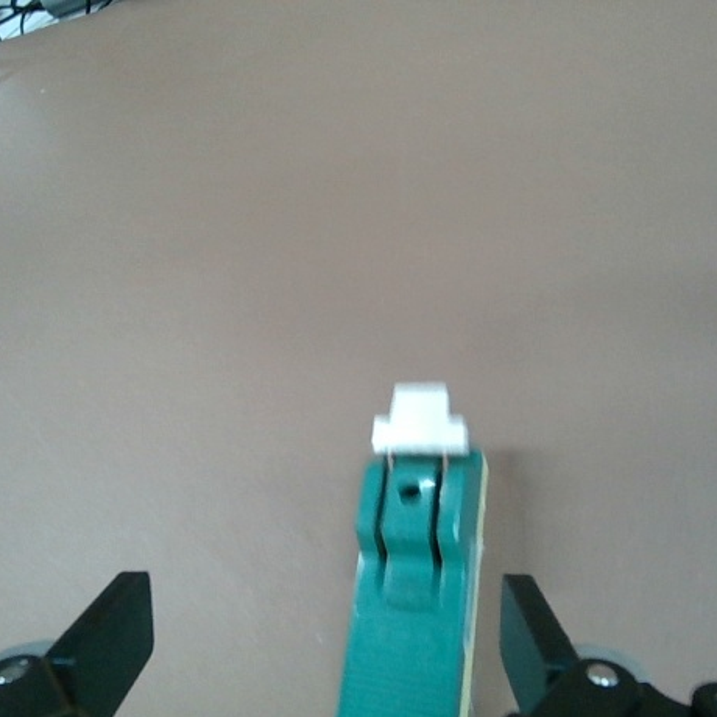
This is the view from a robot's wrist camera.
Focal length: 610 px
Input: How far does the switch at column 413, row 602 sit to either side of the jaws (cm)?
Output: 2.9 cm right
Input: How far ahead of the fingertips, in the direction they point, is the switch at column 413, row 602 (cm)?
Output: 6.2 cm
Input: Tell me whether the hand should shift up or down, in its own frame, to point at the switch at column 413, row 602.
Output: down
